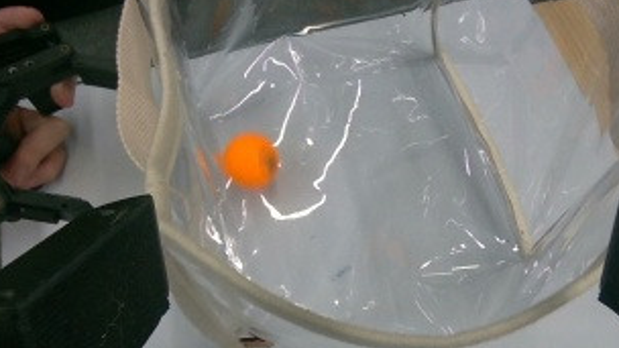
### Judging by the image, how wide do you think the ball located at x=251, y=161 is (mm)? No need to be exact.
Just about 44 mm.

